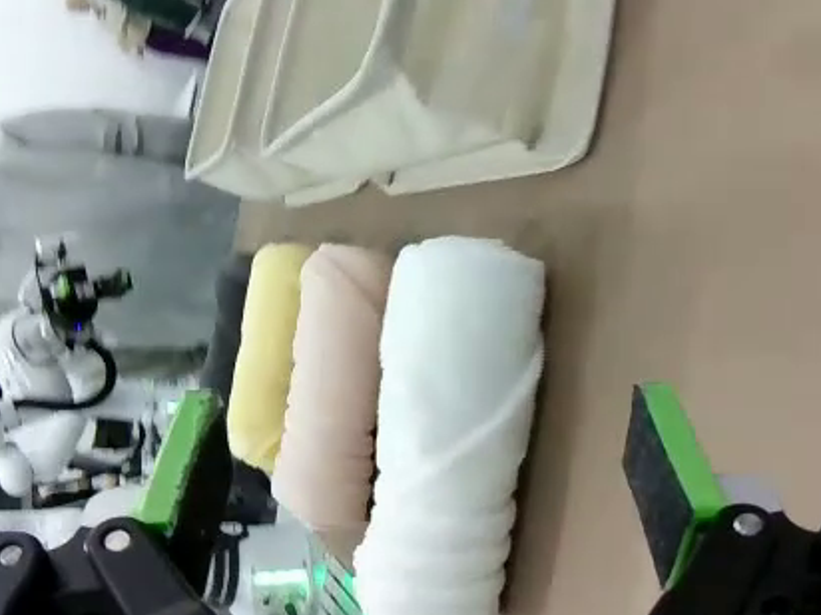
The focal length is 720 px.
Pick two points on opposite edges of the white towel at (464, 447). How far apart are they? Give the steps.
Actual span: about 7.7 cm
Edges: (378, 436), (526, 455)
Span in pixels = sqrt((526 - 378)^2 + (455 - 436)^2) = 149 px
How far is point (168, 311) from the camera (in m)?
1.244
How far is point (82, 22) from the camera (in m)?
3.942
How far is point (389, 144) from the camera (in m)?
0.421
